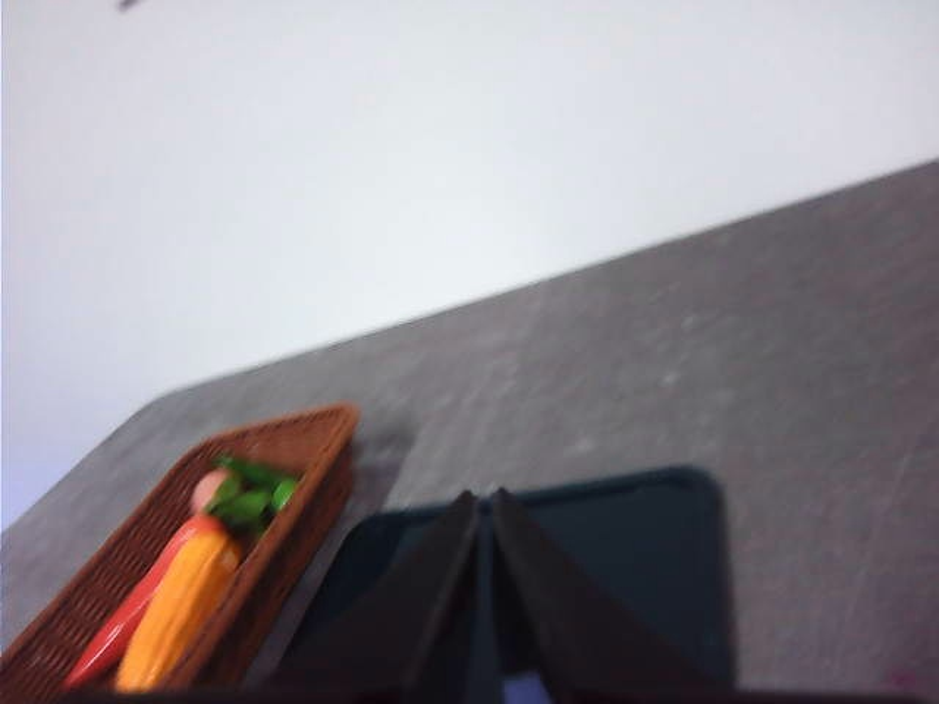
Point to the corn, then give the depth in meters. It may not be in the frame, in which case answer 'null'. x=179, y=612, 0.427 meters
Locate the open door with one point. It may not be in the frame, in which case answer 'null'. null
